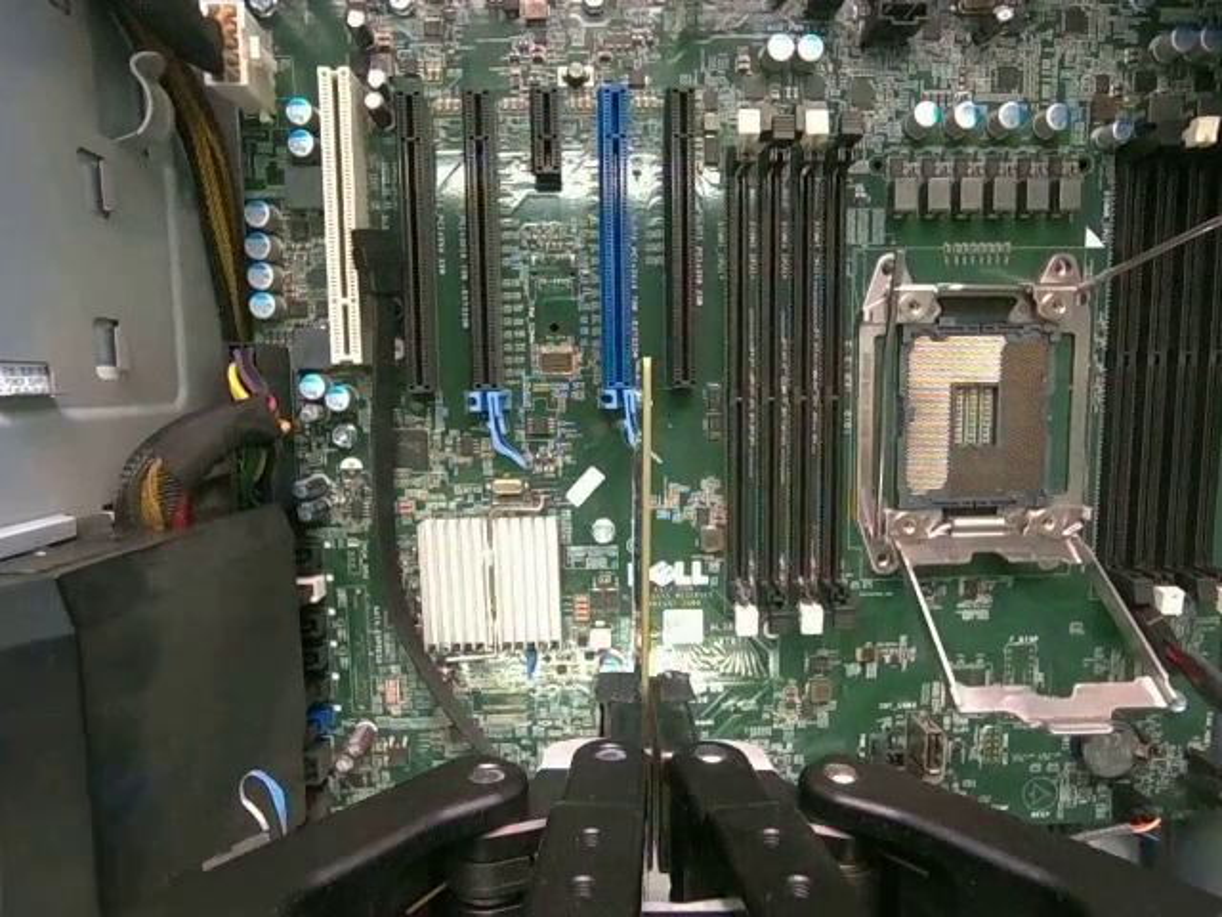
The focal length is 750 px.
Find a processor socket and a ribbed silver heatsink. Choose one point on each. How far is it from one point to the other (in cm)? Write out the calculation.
Processor socket: at (984, 409), depth ≈ 24.4 cm
Ribbed silver heatsink: at (493, 579), depth ≈ 24.0 cm
Offset across the image ≈ 16.8 cm
Depth offset = 24.4 - 24.0 = 0.4 cm
Total distance = √(offset across the image² + depth offset²) = √(16.8² + 0.4²) = 16.8 cm
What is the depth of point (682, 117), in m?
0.226
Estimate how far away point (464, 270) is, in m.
0.237
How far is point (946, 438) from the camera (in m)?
0.243
